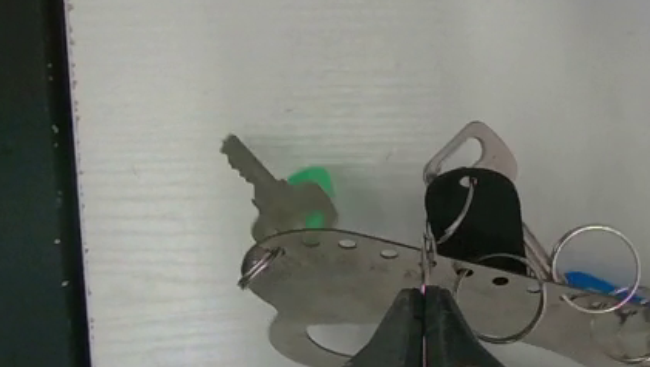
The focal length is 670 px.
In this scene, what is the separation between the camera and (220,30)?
23.9 centimetres

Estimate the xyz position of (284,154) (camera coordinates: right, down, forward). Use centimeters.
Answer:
(-1.3, -1.0, 23.6)

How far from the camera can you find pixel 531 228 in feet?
0.75

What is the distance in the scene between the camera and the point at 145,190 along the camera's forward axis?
239mm

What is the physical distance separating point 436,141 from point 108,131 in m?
0.11

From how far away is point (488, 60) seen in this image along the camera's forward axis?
23.2 centimetres

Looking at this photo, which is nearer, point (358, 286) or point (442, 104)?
point (358, 286)

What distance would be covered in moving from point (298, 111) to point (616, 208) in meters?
0.12

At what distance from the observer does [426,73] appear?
0.23 metres

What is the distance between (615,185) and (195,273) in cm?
15.1

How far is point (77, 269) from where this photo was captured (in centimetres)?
24.0

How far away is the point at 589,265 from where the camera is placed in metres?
0.23

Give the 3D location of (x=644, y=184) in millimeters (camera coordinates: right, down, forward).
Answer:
(115, 0, 227)

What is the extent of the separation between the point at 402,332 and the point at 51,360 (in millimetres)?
169

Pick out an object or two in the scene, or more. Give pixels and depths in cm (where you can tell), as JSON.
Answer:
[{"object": "keyring", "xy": [332, 276]}, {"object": "green key", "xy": [321, 179], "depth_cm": 23.4}]

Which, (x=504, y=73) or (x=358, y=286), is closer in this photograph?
(x=358, y=286)

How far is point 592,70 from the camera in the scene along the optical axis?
22.9 centimetres
